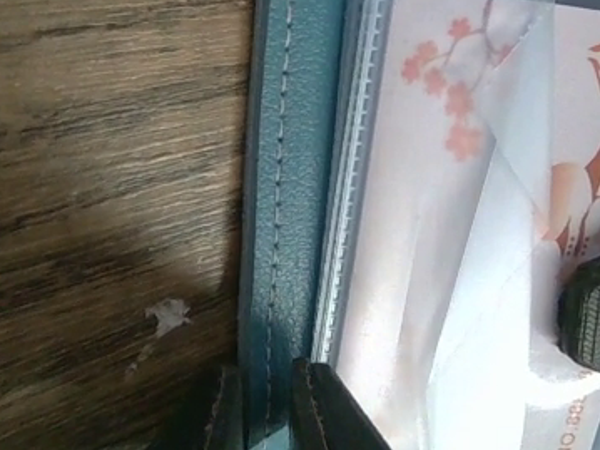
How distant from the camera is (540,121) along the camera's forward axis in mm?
100

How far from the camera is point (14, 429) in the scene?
0.081 m

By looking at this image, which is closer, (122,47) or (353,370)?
(122,47)

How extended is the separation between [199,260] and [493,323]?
49mm

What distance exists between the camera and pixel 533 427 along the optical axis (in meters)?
0.121

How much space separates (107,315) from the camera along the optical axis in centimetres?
8.3

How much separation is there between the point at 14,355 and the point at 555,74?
0.085m

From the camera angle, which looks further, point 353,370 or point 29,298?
point 353,370

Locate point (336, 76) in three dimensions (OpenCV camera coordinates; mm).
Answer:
(5, -20, 87)

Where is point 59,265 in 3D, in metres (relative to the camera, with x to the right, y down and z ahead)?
(-0.029, 0.005, 0.077)

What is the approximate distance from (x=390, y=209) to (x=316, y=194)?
0.43 inches

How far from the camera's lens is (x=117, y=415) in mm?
89

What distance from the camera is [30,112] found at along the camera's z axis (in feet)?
0.226

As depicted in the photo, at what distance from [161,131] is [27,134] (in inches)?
0.63

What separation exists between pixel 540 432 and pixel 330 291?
0.178 feet

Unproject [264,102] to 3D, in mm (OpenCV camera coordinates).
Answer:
(-5, -16, 83)

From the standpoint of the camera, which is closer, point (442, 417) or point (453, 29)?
point (453, 29)

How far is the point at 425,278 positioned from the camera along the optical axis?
10.0 centimetres

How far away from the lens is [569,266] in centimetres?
11.1

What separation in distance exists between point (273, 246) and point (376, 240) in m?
0.015

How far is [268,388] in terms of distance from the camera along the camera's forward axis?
0.097m
